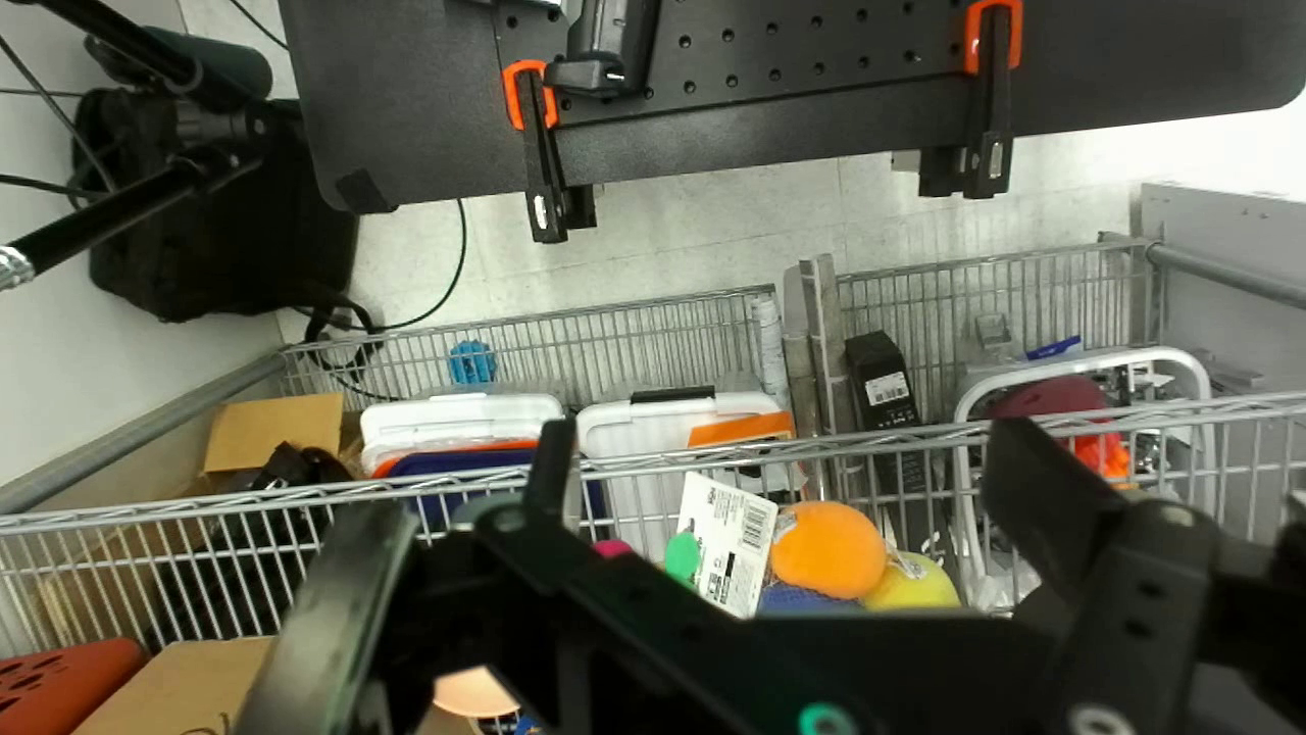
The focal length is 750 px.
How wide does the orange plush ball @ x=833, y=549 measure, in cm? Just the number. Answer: 7.9
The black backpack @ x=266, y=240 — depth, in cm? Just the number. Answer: 106.6
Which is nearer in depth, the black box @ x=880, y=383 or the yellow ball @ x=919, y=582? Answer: yellow ball
